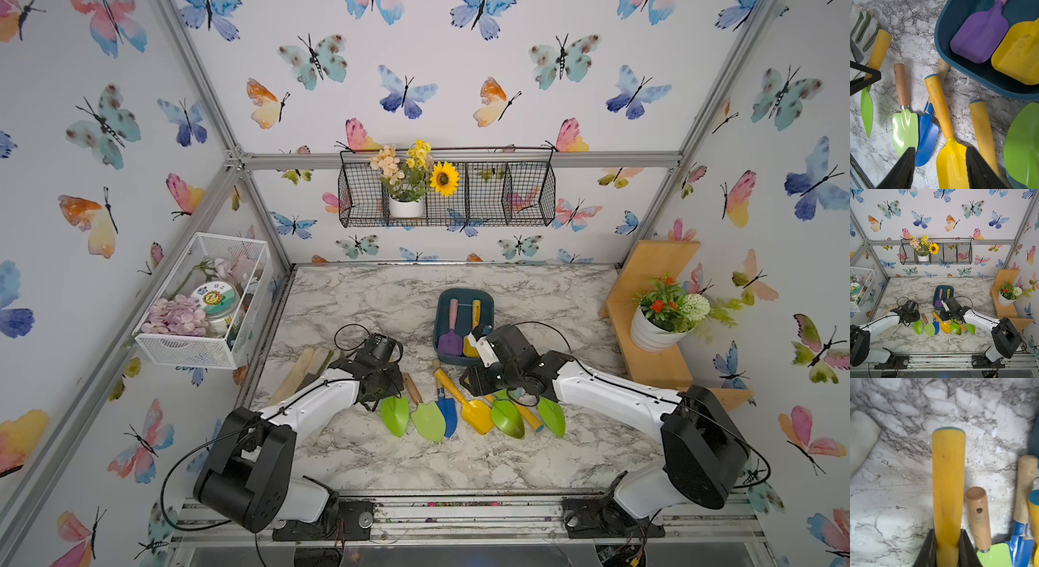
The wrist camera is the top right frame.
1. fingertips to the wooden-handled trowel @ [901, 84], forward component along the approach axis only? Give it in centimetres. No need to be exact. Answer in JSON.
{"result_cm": 14}
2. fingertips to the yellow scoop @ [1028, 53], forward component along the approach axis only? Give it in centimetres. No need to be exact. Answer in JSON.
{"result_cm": 10}
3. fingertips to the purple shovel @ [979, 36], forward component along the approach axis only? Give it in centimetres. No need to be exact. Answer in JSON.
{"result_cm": 14}
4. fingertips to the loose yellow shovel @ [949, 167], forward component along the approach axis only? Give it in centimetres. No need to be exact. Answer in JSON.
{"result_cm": 5}
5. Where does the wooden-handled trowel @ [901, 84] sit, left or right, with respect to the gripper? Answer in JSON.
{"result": "left"}
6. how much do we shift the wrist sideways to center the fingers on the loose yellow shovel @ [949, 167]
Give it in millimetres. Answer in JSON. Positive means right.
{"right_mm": 20}
